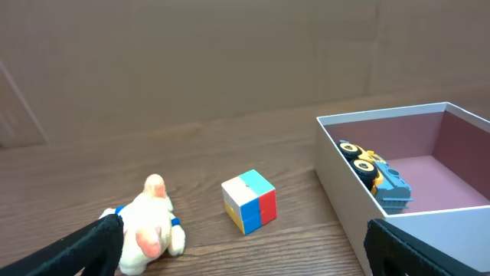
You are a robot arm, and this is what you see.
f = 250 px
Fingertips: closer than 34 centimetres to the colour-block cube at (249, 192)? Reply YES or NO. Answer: YES.
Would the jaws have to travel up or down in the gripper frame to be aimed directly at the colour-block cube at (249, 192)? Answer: Down.
